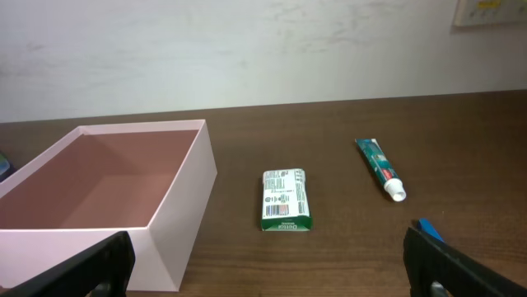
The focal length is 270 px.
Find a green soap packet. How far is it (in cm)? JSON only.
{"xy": [286, 215], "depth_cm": 29.1}
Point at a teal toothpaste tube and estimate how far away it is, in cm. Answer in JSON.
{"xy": [368, 145], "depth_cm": 41.4}
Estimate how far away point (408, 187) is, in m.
0.35
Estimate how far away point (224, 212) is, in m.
0.34
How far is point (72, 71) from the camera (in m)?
0.61
